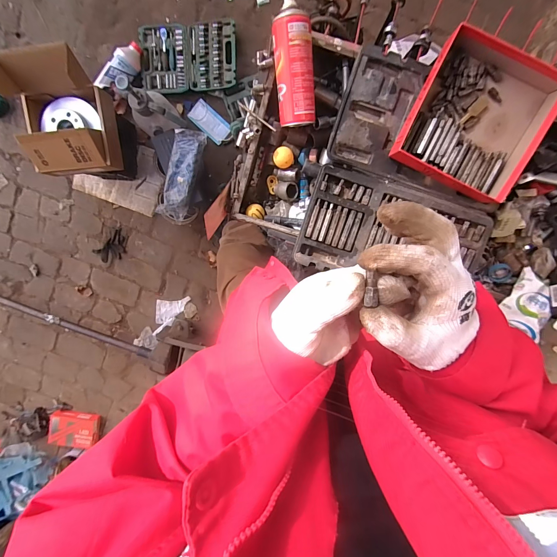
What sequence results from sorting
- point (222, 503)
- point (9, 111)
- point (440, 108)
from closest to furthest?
point (222, 503) → point (440, 108) → point (9, 111)

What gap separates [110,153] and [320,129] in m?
0.822

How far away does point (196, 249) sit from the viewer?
130.1 centimetres

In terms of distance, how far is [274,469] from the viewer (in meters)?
0.182

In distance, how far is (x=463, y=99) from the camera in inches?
19.68

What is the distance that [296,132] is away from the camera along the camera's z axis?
0.565m

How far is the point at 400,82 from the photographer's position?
513 millimetres

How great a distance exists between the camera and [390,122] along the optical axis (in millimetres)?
530

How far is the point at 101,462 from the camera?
0.891ft

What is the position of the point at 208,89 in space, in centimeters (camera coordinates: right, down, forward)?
(-27.4, -74.4, 116.7)

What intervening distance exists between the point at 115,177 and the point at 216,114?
0.474 m

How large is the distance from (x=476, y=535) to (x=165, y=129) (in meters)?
1.273

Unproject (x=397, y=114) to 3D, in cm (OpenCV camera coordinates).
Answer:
(21.1, -29.1, 52.6)

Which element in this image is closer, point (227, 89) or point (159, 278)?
point (227, 89)

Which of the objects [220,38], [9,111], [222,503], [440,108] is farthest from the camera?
[9,111]

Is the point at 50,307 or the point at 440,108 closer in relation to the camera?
the point at 440,108

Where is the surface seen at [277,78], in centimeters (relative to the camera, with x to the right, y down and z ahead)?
(-0.3, -35.0, 51.8)

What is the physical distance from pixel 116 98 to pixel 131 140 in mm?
156

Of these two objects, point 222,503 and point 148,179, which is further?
point 148,179

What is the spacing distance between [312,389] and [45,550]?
0.716 feet

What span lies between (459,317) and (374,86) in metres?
0.465

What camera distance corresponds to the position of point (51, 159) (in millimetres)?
1006

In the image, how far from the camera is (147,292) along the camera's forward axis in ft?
4.393
